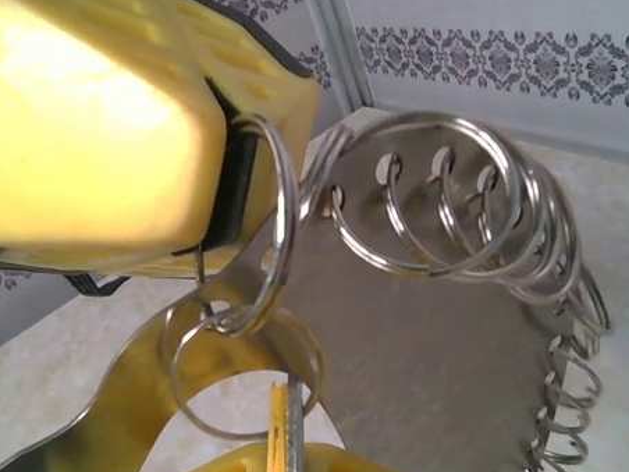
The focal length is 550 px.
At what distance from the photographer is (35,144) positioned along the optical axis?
0.214 feet

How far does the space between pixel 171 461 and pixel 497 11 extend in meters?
0.551

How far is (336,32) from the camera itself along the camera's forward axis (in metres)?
0.825

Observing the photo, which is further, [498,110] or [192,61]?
[498,110]

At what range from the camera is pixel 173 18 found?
89 millimetres

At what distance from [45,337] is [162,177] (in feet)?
2.183

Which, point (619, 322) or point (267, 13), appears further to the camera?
point (267, 13)

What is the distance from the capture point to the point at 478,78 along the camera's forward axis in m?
0.678

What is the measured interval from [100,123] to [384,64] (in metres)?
0.789

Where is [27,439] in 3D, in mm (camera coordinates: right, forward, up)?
(-278, 503, -196)

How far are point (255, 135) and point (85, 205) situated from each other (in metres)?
0.022

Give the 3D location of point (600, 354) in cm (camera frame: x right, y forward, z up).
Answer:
(19.7, 38.1, -8.2)

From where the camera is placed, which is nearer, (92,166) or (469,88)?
(92,166)

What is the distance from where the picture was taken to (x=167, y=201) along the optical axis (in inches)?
2.42

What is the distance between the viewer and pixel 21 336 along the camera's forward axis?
2.152 feet

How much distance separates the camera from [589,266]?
448 mm

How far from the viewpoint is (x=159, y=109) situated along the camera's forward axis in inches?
2.39

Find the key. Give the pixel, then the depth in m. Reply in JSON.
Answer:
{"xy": [288, 451], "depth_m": 0.067}
